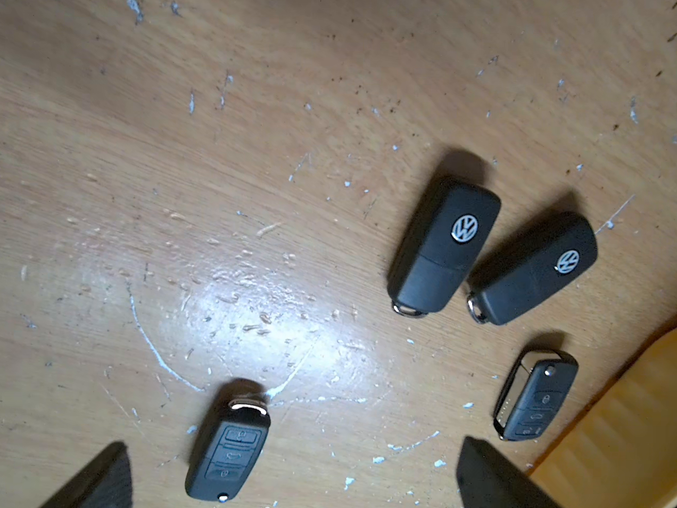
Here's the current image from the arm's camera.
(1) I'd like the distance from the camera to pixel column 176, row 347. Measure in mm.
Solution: It's roughly 174 millimetres from the lens.
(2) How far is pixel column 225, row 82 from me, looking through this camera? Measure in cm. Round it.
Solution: Roughly 13 centimetres from the viewpoint.
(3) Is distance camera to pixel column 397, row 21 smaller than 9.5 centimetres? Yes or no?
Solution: No.
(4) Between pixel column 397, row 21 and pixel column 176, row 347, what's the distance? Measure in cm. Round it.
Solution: Somewhere around 17 centimetres.
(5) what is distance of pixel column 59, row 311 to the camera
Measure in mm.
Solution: Depth: 150 millimetres.
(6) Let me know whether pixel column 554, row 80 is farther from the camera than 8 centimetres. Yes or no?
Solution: Yes.
